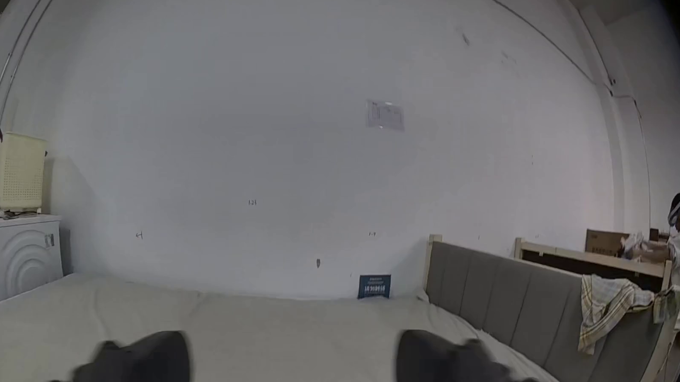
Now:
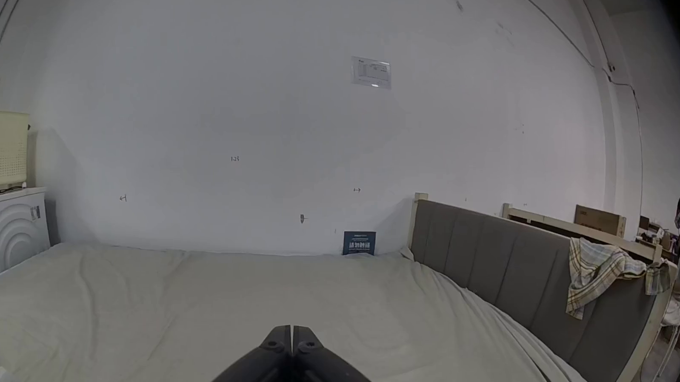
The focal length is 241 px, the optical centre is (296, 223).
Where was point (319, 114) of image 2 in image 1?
[335, 159]
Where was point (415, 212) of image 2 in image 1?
[430, 255]
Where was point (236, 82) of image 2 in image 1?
[254, 125]
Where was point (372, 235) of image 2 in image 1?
[387, 278]
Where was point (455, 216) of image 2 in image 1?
[469, 258]
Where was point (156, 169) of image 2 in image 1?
[173, 209]
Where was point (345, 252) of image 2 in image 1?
[361, 296]
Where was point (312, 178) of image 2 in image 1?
[328, 222]
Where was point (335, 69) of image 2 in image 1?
[349, 113]
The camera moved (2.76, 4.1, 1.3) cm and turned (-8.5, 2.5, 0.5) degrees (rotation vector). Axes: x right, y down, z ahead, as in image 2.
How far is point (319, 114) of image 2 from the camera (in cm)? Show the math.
In image 1: (335, 159)
Lens distortion: too large to triangulate
Estimated depth ≈ 109.9 cm
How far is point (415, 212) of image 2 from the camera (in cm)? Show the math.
In image 1: (430, 255)
Lens distortion: too large to triangulate
Estimated depth ≈ 114.6 cm
